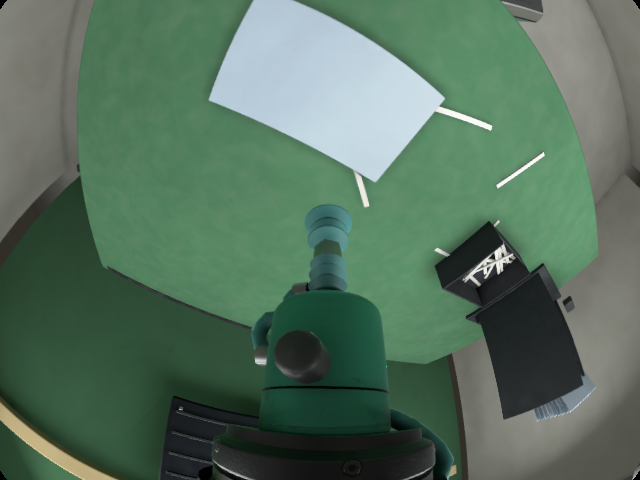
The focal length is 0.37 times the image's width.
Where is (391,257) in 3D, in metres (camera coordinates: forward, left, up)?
(0.648, -0.201, -0.049)

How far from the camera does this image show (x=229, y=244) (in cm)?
63.2

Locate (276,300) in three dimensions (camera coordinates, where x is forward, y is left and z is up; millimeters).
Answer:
(829, 157, -218)

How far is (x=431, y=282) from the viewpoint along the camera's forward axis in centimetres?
73.2

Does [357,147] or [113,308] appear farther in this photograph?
[113,308]

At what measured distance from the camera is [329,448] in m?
0.033

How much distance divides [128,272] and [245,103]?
896 millimetres

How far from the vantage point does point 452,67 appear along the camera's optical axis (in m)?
0.298

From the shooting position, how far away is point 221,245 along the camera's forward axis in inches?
25.05

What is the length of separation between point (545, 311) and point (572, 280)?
70.36 inches

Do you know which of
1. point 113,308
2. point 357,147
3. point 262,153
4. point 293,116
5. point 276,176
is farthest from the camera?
point 113,308

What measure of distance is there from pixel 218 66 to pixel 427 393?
253.3cm

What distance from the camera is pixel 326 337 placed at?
0.197 feet

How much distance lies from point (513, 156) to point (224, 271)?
34.46 inches

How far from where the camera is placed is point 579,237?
553mm

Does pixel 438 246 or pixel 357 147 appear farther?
pixel 438 246

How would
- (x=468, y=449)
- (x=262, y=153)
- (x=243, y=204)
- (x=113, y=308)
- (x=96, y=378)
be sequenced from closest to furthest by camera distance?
(x=262, y=153) → (x=243, y=204) → (x=96, y=378) → (x=113, y=308) → (x=468, y=449)

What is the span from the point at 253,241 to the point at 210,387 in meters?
0.992

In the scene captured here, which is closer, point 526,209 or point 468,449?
point 526,209

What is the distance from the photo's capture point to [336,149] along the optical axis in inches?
16.21

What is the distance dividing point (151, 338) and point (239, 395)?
58.7 cm

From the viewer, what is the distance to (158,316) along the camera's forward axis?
1.107 m

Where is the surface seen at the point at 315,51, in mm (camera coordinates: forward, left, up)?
(288, 7, 293)
